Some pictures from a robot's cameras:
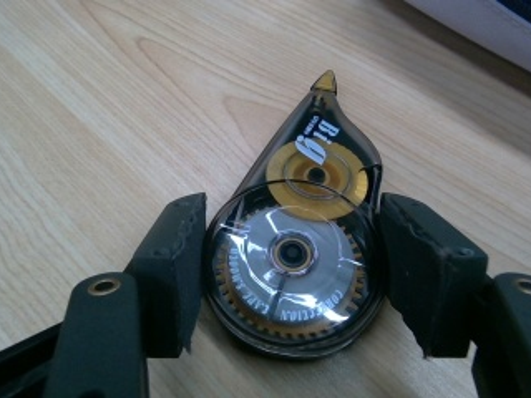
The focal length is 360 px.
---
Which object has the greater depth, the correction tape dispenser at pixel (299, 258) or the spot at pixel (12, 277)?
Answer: The spot at pixel (12, 277)
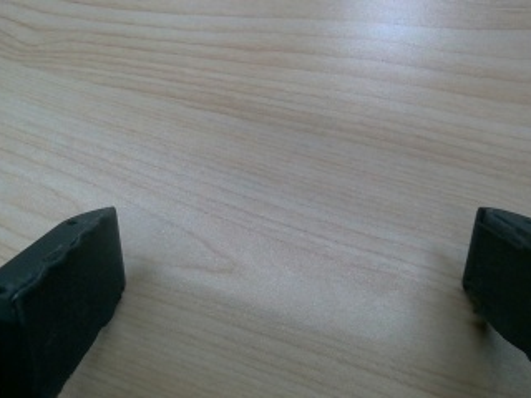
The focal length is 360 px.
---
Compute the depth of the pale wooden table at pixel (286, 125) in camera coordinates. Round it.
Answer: 0.12 meters
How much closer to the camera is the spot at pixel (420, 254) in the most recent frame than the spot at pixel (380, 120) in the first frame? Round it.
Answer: 0.04 meters
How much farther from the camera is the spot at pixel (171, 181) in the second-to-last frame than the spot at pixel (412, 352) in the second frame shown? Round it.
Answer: 0.04 meters
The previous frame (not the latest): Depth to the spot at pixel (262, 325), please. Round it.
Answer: 0.08 meters
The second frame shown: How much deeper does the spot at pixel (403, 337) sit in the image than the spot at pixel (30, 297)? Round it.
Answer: 0.04 meters
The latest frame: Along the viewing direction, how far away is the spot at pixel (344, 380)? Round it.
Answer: 0.09 meters
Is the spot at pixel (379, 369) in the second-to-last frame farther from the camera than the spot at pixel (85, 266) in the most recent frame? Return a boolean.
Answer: True
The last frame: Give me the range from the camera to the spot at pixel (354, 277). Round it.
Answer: 0.10 meters
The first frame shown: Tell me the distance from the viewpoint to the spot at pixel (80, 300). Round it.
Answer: 0.06 meters
